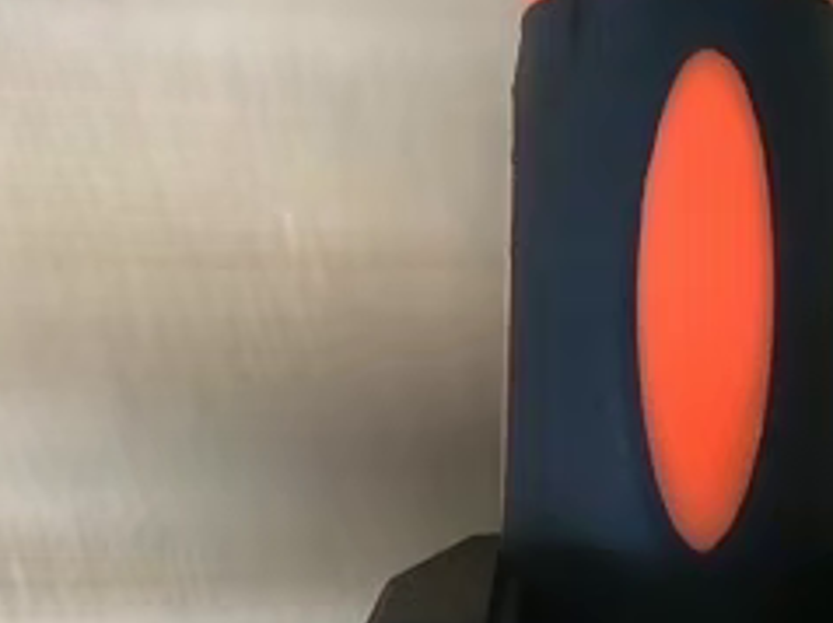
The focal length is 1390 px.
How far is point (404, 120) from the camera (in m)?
0.110
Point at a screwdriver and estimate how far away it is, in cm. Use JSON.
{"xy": [680, 477], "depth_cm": 8.4}
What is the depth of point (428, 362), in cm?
10.9
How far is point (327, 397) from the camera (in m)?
0.108
